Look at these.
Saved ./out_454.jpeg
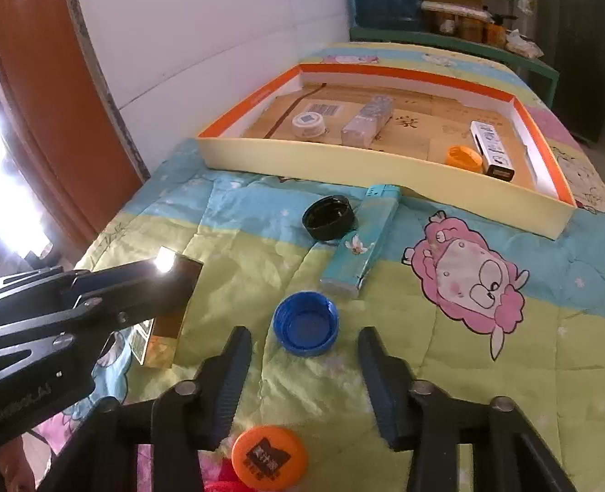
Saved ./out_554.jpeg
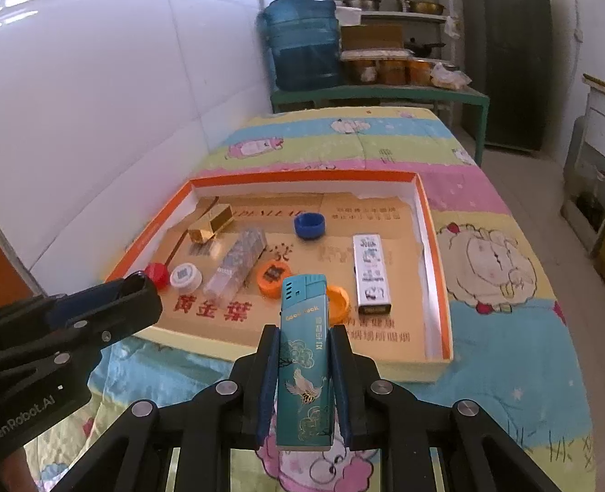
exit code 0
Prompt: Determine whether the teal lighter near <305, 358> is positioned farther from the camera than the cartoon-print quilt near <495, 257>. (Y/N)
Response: N

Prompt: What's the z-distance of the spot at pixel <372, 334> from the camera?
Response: Seen from the camera, the spot at pixel <372, 334> lies at a depth of 19.0 centimetres.

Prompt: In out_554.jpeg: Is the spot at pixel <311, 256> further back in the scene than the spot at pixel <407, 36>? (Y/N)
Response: N

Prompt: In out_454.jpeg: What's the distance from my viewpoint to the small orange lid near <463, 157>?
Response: The distance from the camera to the small orange lid near <463, 157> is 19.4 centimetres.

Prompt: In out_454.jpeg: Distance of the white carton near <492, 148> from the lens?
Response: Along the camera's viewing axis, the white carton near <492, 148> is 19.2 centimetres out.

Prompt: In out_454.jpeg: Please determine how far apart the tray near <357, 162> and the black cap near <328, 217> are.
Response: The straight-line distance between the tray near <357, 162> and the black cap near <328, 217> is 4.3 centimetres.

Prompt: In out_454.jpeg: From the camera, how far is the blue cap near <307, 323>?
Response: The blue cap near <307, 323> has a depth from the camera of 13.0 centimetres.

